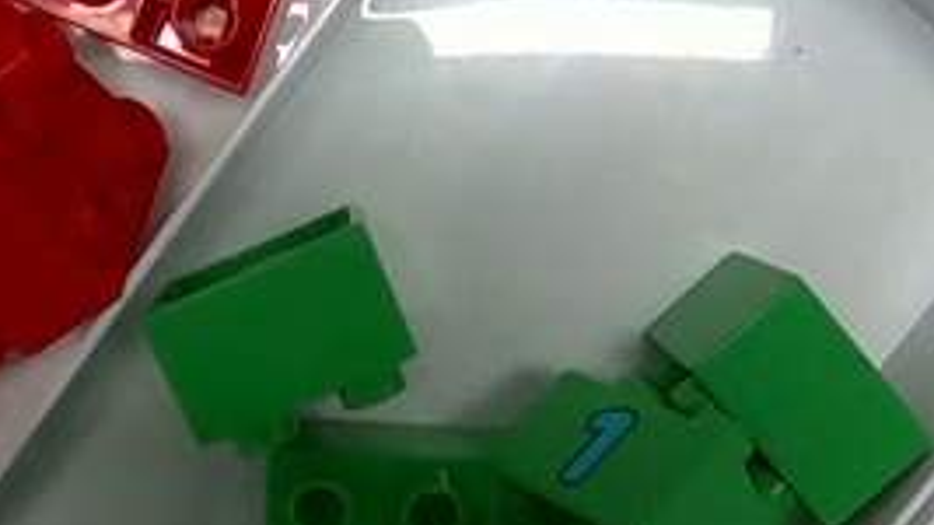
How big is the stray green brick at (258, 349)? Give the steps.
Real size ≈ 3.1 cm
Endpoints: (171, 388), (392, 290)
Apparent size = √((392 - 171)² + (388 - 290)²) = 242 px
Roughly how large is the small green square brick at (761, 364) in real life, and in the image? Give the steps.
Real size ≈ 4.0 cm
Endpoints: (694, 289), (878, 496)
Apparent size = √((878 - 694)² + (496 - 289)²) = 277 px
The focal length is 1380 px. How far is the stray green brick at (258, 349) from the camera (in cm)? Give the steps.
Distance = focal length × real size / apparent size = 1380 × 3.1 / 242 = 17.7 cm
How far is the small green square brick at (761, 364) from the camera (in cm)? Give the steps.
Distance = focal length × real size / apparent size = 1380 × 4.0 / 277 = 19.9 cm
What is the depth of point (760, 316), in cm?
18.4
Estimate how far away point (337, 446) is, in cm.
19.7
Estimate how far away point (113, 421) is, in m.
0.210
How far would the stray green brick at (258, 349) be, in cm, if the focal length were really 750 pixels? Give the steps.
Distance = focal length × real size / apparent size = 750 × 3.1 / 242 = 9.6 cm
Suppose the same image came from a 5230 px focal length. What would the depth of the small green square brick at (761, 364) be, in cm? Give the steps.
Distance = focal length × real size / apparent size = 5230 × 4.0 / 277 = 75.5 cm
